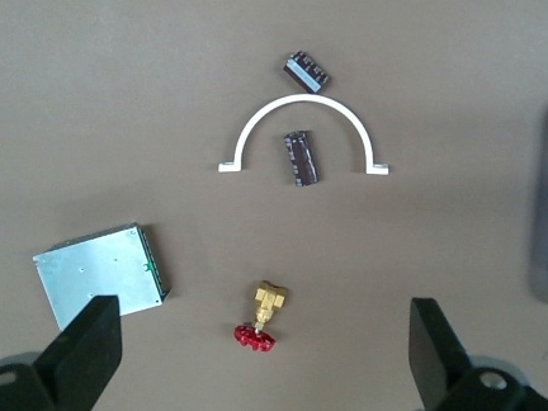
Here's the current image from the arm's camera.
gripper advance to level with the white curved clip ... 0.41 m
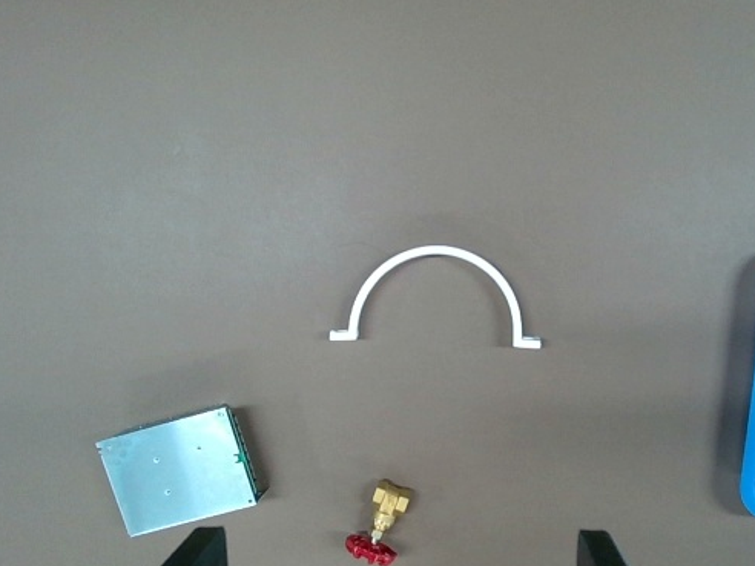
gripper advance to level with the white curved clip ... 0.40 m
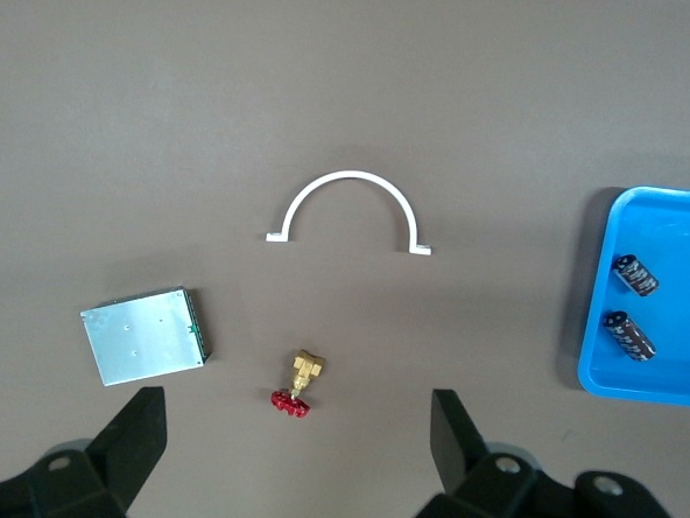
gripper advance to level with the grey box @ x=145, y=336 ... 0.38 m
